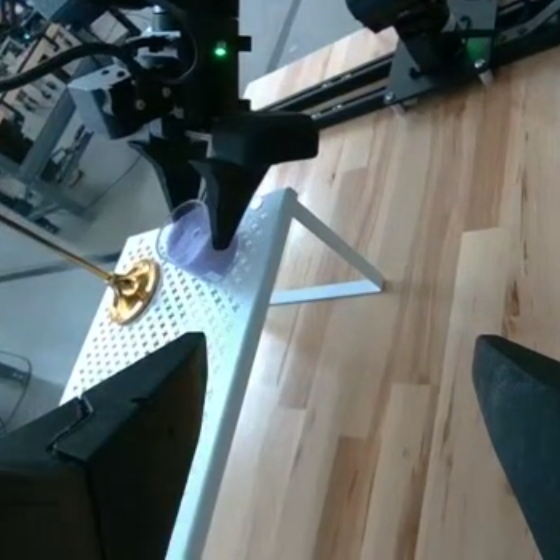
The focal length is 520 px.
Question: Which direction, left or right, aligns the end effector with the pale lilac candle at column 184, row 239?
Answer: I'd say left.

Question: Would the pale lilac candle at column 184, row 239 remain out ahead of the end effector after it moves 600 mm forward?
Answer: Nope.

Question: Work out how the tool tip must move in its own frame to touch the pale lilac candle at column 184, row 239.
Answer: The gripper should go 95 mm left, 55 mm down and 289 mm forward.

